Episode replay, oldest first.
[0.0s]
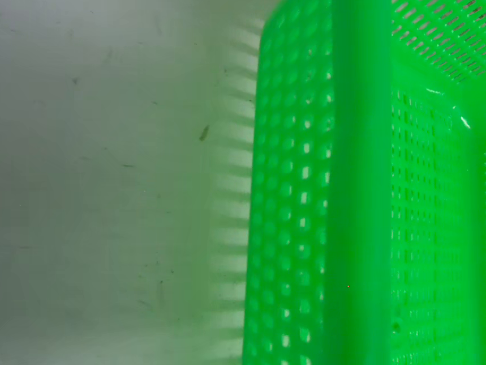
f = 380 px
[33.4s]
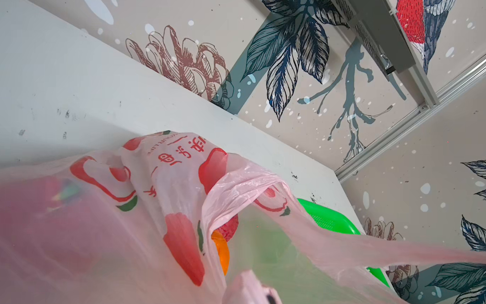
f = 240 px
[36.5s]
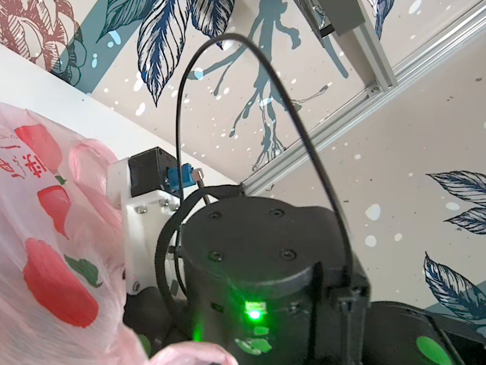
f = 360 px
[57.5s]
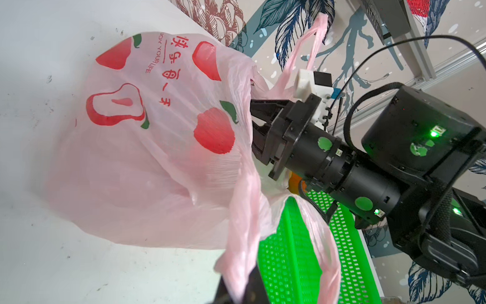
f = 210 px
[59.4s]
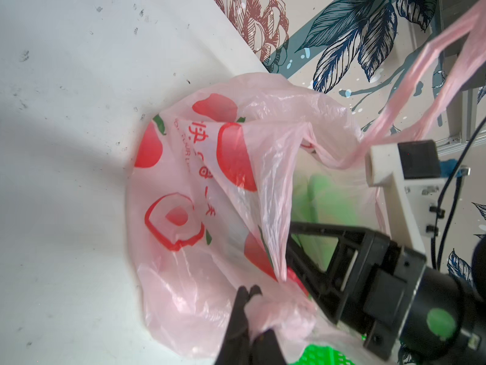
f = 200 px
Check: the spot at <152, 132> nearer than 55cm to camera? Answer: Yes.
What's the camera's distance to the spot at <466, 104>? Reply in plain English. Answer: Close to 57.4cm.
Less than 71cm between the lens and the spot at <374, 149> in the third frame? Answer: No.
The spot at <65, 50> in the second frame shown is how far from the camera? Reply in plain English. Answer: Around 42.5cm.
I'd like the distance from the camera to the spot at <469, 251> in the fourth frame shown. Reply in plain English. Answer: Approximately 18.5cm.
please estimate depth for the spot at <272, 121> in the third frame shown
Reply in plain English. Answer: 95.1cm or so.
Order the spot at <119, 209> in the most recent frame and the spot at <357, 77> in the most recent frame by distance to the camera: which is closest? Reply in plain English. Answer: Pretty sure it's the spot at <119, 209> in the most recent frame.
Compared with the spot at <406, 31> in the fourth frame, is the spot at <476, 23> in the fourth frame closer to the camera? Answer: No.
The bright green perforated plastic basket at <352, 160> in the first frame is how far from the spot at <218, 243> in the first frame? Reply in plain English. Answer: I get 11.7cm.
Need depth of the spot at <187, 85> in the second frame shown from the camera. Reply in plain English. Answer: Approximately 61.9cm.
